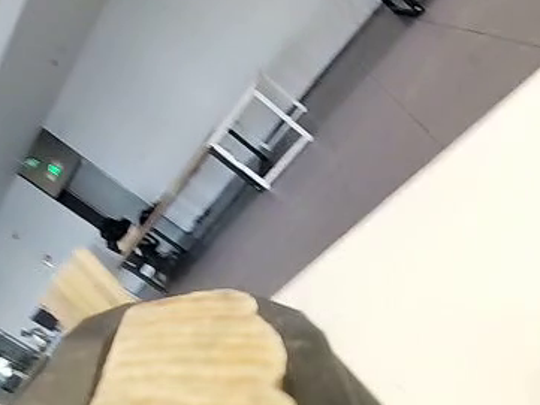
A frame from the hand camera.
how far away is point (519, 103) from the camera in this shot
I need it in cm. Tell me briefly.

In this image, the depth of point (519, 103) is roughly 45.9 cm.

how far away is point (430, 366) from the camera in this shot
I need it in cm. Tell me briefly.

In this image, the depth of point (430, 366) is roughly 33.1 cm.

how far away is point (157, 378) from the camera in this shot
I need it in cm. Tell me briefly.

In this image, the depth of point (157, 378) is roughly 6.2 cm.

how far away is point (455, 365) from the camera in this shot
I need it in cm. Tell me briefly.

In this image, the depth of point (455, 365) is roughly 31.4 cm.

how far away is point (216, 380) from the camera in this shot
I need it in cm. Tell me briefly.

In this image, the depth of point (216, 380) is roughly 6.3 cm.

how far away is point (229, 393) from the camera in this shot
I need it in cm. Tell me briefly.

In this image, the depth of point (229, 393) is roughly 6.1 cm.

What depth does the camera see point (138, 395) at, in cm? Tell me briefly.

The z-distance from the camera to point (138, 395) is 5.9 cm.

